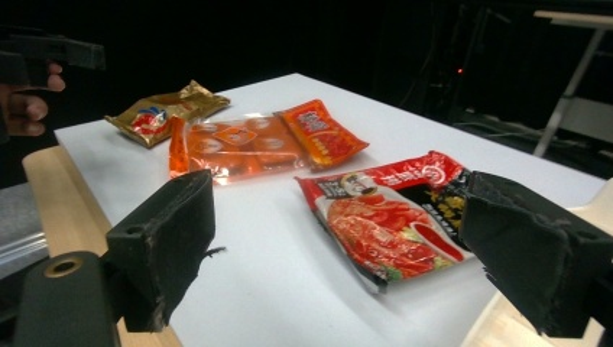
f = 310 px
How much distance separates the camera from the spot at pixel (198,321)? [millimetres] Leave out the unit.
235
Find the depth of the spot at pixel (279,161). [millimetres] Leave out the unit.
398
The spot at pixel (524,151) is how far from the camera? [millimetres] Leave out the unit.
1727
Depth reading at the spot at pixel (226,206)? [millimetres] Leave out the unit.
346
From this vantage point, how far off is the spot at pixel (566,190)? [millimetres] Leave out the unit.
388
